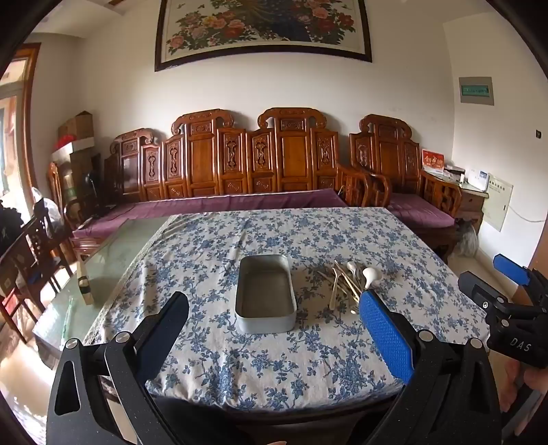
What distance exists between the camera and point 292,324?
394mm

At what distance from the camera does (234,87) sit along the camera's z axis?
1.331 meters

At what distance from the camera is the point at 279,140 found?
1469mm

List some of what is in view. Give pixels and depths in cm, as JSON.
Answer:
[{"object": "blue-flowered cloth", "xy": [308, 233], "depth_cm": 76.1}, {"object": "carved wooden bench", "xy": [247, 160], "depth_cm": 150.4}, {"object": "table", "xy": [239, 369], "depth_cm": 32.1}, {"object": "metal tray", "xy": [265, 294], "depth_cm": 49.7}]

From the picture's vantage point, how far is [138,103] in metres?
1.306

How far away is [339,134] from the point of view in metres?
1.500

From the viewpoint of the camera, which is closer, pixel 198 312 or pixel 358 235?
pixel 198 312

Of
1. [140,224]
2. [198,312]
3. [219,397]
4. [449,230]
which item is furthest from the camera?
[449,230]

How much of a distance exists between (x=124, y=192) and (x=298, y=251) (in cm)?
174.1

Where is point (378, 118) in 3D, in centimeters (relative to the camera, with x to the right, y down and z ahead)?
(85.6, -93.4, 138.9)

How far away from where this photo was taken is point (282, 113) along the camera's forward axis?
1398 mm

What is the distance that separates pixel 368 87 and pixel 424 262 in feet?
4.999

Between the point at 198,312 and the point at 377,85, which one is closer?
the point at 198,312

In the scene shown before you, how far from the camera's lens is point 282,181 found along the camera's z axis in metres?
1.552

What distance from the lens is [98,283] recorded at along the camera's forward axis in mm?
501

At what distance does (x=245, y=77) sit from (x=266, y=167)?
76.7cm

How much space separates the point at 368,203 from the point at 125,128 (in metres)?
2.048

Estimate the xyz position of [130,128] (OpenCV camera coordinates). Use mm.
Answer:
(-1284, -940, 1394)
